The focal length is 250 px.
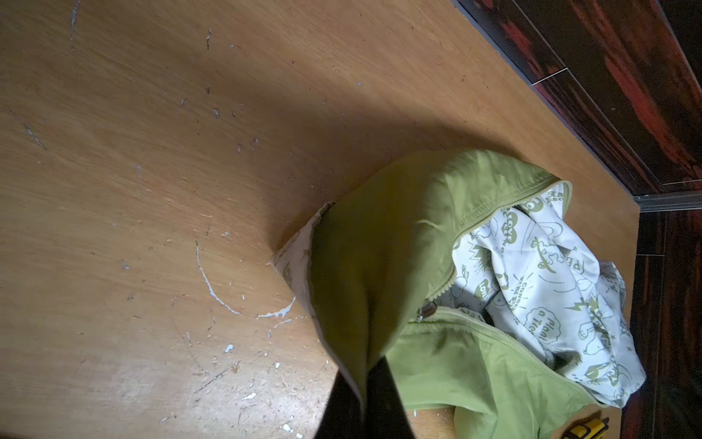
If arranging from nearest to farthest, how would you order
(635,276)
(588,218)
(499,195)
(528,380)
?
(499,195), (528,380), (588,218), (635,276)

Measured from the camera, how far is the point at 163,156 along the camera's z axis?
0.648ft

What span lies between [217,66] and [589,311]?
1.598ft

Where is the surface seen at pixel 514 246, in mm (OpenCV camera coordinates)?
(189, 26, 307)

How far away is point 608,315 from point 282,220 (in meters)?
0.422

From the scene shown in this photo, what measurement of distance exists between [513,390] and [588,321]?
122 millimetres

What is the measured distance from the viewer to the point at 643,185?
2.016 feet

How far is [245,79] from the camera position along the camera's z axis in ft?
0.747

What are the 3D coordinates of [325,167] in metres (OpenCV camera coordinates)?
(-0.039, -0.056, 0.258)

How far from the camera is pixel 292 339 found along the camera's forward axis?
236 millimetres

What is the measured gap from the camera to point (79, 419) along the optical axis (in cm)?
17.0

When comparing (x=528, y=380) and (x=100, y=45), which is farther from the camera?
(x=528, y=380)

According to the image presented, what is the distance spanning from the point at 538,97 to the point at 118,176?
1.956 ft

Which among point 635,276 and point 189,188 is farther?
point 635,276

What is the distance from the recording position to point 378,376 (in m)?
0.077

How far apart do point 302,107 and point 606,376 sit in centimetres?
46.6

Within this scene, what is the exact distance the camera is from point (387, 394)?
0.070 m

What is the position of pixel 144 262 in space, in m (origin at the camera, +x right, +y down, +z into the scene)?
(-0.168, 0.028, 0.189)

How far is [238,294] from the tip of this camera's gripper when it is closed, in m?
0.164

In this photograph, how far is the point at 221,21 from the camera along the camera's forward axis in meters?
0.222

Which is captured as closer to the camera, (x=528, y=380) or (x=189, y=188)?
(x=189, y=188)

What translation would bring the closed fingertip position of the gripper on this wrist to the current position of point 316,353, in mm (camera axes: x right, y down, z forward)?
(-45, 69, 151)

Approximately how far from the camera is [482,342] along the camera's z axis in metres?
0.280

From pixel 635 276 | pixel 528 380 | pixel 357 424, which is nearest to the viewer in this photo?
pixel 357 424

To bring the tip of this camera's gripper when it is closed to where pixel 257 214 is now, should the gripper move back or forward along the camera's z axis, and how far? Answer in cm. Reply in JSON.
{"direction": "forward", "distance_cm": 13.3}

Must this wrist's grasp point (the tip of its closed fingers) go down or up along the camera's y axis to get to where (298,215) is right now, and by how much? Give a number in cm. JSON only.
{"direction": "up", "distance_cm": 5.9}

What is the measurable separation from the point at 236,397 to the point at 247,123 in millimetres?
227
